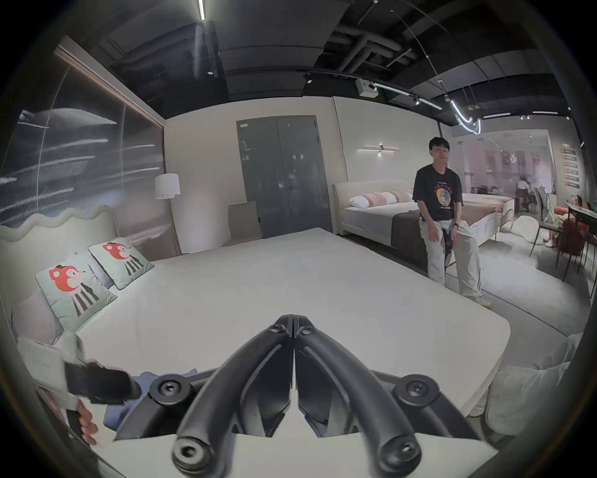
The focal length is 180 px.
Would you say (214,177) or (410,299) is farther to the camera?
(214,177)

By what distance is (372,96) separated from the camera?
2855 millimetres

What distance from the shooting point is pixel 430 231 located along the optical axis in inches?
43.49

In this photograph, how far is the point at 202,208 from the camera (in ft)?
8.749

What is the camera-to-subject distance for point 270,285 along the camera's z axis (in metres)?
0.630

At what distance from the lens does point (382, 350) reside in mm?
283

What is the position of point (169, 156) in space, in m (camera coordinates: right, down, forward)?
(-2.252, -1.454, 2.328)

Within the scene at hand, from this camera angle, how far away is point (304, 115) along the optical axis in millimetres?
2722

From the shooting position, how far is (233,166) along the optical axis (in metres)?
2.661

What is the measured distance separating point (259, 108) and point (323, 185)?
6.026 feet

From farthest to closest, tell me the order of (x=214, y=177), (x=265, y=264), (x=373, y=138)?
(x=373, y=138)
(x=214, y=177)
(x=265, y=264)

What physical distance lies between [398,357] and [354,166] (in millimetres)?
3421

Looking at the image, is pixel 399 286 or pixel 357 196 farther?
pixel 357 196

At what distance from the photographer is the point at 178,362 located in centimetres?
28.5

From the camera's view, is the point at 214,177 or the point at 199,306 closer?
the point at 199,306

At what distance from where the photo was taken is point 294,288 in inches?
23.06

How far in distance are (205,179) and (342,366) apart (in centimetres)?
316.2

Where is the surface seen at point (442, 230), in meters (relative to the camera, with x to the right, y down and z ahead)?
(1.168, -0.075, 1.125)

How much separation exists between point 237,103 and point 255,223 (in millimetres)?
2323

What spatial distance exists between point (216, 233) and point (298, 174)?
1722 mm

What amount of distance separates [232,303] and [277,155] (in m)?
2.801

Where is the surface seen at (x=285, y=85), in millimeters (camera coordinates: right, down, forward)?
(-214, -2611, 2239)

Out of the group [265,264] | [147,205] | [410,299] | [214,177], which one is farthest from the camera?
[214,177]
